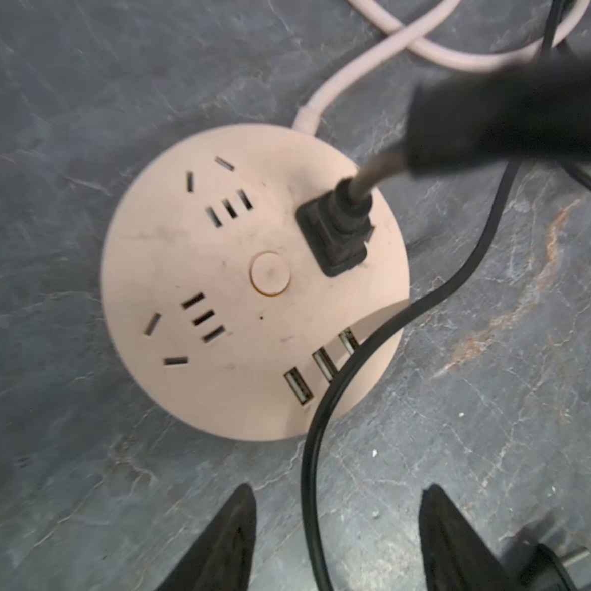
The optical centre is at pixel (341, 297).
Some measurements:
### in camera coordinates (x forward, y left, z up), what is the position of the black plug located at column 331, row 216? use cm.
(10.3, 0.2, 2.5)

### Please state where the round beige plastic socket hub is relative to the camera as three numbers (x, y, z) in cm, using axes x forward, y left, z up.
(11.7, 3.6, -0.8)

